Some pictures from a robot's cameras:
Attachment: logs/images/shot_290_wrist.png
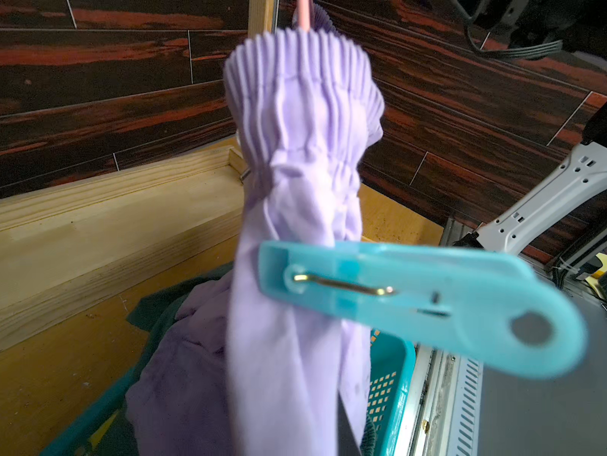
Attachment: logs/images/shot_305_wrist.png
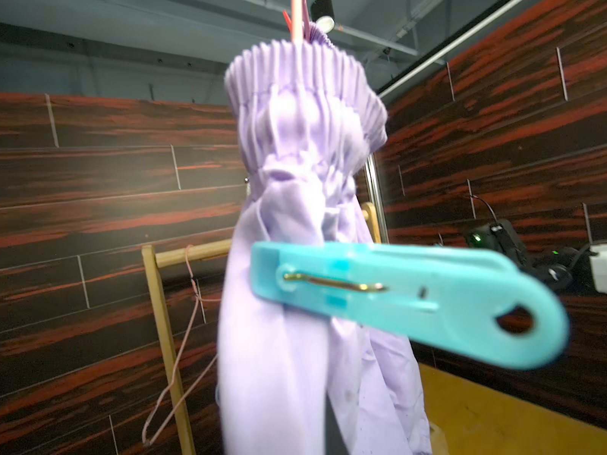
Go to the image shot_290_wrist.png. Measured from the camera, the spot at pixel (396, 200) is 82 cm away.
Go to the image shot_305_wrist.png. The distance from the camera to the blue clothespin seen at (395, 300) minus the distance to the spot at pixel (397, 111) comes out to -86 cm.
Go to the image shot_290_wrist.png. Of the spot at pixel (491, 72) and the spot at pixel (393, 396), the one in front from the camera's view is the spot at pixel (393, 396).
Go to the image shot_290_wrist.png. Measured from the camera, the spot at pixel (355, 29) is 67 cm away.
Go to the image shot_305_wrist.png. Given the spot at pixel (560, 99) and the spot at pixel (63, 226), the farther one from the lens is the spot at pixel (560, 99).
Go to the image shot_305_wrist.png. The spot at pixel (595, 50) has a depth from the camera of 55 cm.
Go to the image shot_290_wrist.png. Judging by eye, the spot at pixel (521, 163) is 60 cm from the camera.
